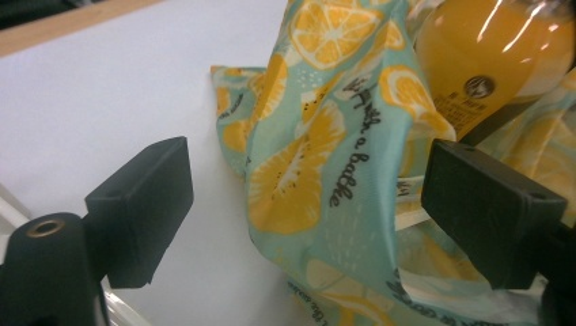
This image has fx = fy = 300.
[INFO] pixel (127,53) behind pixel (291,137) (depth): 6.7 in
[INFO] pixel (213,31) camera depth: 12.8 in
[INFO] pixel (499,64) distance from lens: 4.4 in
